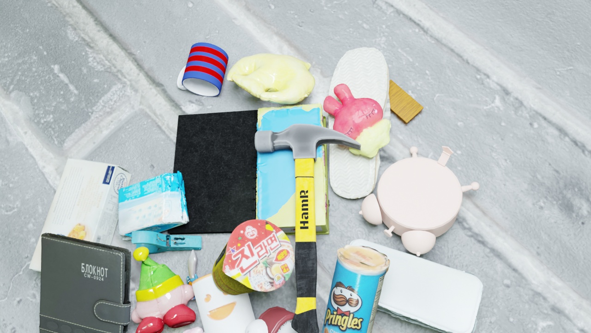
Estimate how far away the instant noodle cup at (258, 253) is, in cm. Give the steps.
Endpoints: (213, 265), (294, 265)
Actual size: about 11.8 cm
Size in the image = 294 - 213 = 81 px
Focal length: about 420 px
Distance = focal length * actual size / size in the image = 420 * 11.8 / 81 = 61.2 cm
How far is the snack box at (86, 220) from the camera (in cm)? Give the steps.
Endpoints: (80, 159), (40, 271)
Actual size: about 21.6 cm
Size in the image = sqrt((80 - 40)^2 + (271 - 159)^2) = 119 px
Distance = focal length * actual size / size in the image = 420 * 21.6 / 119 = 76.2 cm
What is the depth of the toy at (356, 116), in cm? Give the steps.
Endpoints: (334, 87), (380, 148)
Actual size: about 12.8 cm
Size in the image = sqrt((380 - 334)^2 + (148 - 87)^2) = 76 px
Distance = focal length * actual size / size in the image = 420 * 12.8 / 76 = 70.7 cm
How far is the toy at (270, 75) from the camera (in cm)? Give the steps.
Endpoints: (229, 70), (314, 87)
Actual size: about 15.9 cm
Size in the image = sqrt((314 - 229)^2 + (87 - 70)^2) = 87 px
Distance = focal length * actual size / size in the image = 420 * 15.9 / 87 = 76.8 cm
